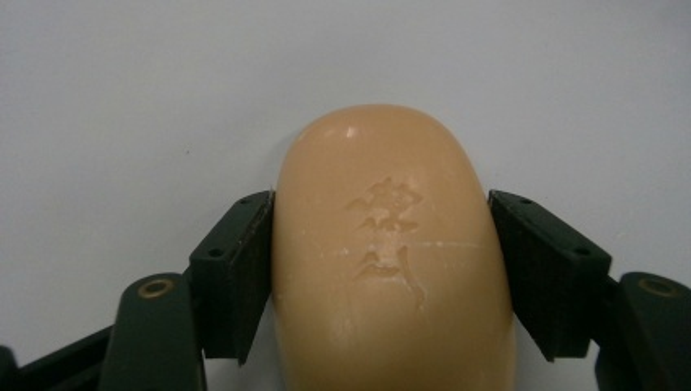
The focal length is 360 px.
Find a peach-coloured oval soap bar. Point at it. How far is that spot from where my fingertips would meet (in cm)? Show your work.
Where the fingertips would meet: at (375, 219), depth ≈ 11.4 cm
Peach-coloured oval soap bar: at (391, 302), depth ≈ 6.9 cm
Ahead = object depth − fingertip depth = 6.9 − 11.4 = -4.5 cm
Right of the fingertips ≈ -0.1 cm
Down from the fingertips ≈ 1.3 cm
Total distance = √(ahead² + right² + down²) = √((-4.5)² + (-0.1)² + 1.3²) = 4.7 cm
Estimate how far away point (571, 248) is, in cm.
6.8
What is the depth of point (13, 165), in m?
0.121
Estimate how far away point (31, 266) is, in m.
0.106
